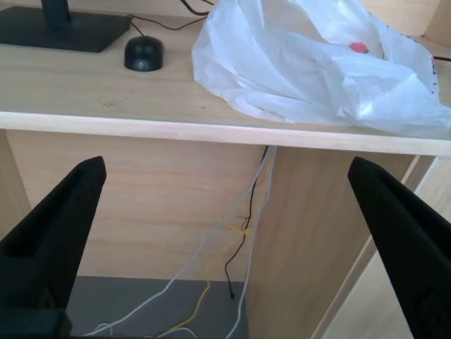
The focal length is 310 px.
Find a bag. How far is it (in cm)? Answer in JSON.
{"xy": [321, 63], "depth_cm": 24.3}
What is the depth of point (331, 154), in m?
0.53
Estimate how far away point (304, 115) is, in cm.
30.7
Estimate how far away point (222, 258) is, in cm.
108.1
